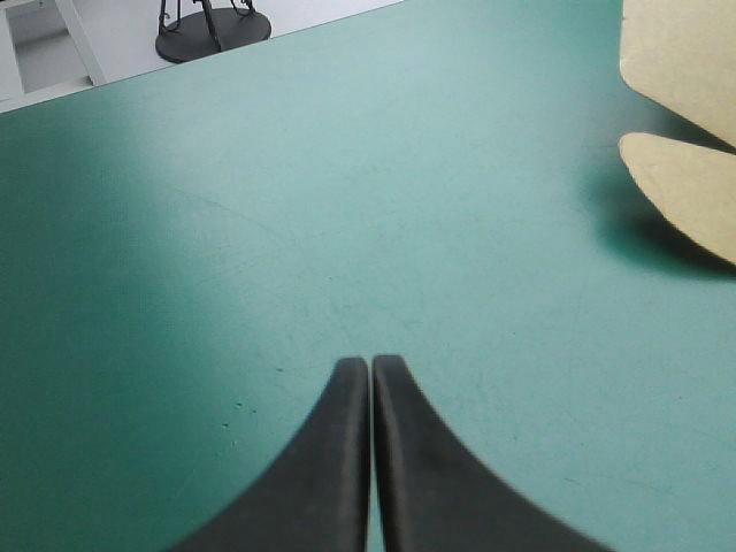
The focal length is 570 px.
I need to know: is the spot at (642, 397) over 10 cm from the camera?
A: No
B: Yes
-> B
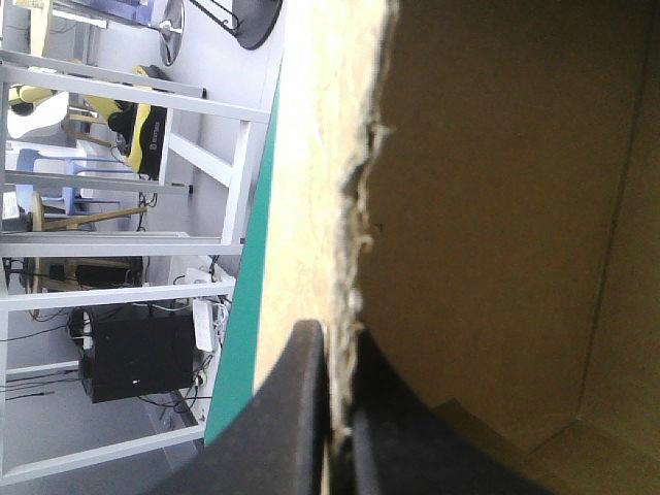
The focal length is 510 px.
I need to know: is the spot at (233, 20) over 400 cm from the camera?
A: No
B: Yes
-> A
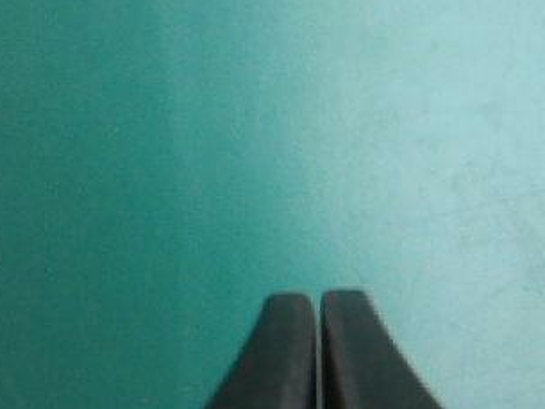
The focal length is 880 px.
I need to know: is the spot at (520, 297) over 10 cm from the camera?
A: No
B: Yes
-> B
